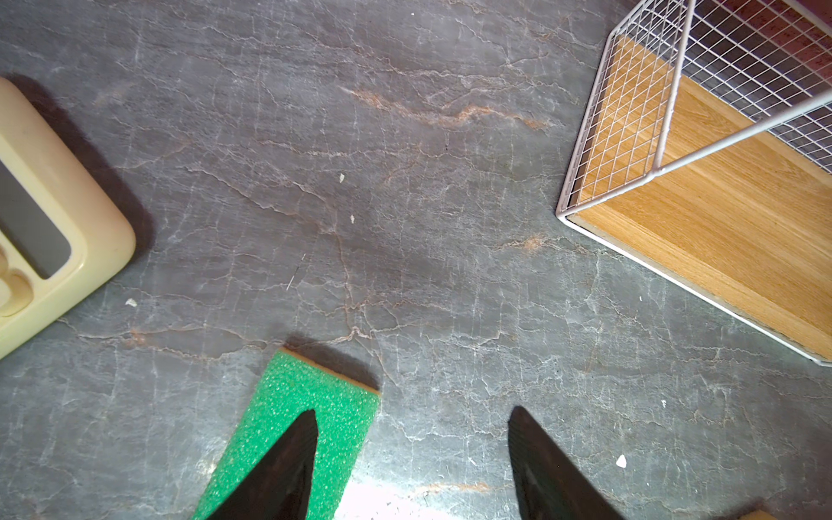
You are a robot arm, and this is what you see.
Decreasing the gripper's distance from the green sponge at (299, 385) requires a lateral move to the left.
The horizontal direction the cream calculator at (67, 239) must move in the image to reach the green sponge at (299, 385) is right.
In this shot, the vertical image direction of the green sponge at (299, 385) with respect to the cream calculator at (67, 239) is down.
